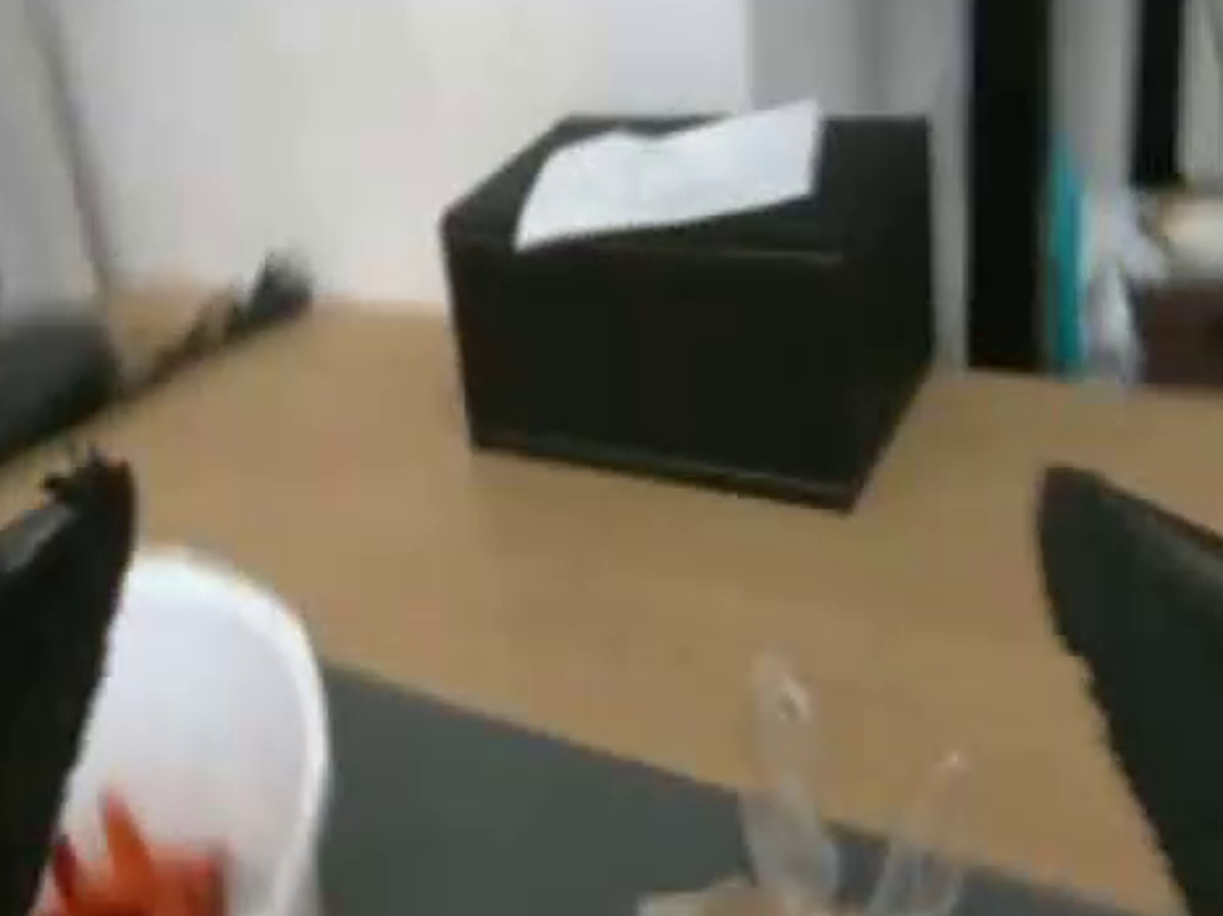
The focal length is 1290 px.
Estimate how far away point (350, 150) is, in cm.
82.4
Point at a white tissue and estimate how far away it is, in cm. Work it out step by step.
Location: (604, 185)
Edges: (529, 198), (816, 150)
Span in pixels = √((816 − 529)² + (198 − 150)²) = 291 px
Physical span ≈ 13.0 cm
Distance = focal length × physical span / span in pixels = 1290 × 13.0 / 291 = 57.6 cm
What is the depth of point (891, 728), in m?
0.451
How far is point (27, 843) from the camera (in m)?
0.106
